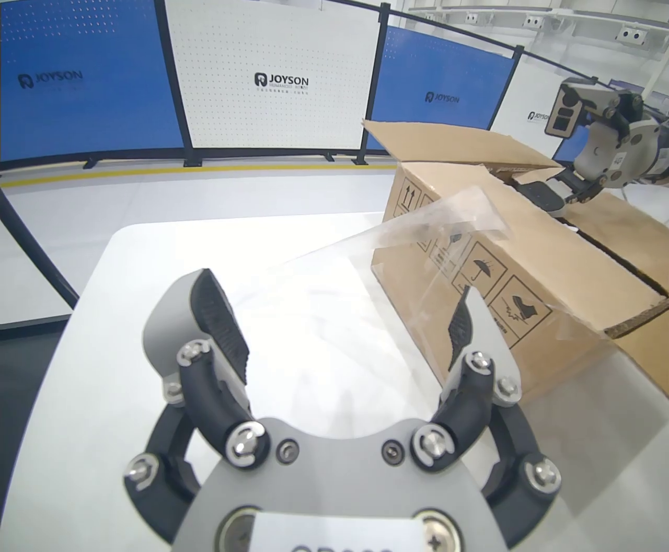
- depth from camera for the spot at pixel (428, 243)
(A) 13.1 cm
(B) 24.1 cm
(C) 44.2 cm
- B
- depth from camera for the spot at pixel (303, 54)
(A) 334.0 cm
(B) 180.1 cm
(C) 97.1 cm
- B
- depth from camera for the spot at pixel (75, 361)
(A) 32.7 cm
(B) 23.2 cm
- B
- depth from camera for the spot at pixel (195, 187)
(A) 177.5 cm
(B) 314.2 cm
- A
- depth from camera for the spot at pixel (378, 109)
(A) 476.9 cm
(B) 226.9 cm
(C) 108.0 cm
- B
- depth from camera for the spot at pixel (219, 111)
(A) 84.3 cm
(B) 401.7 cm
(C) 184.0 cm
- C
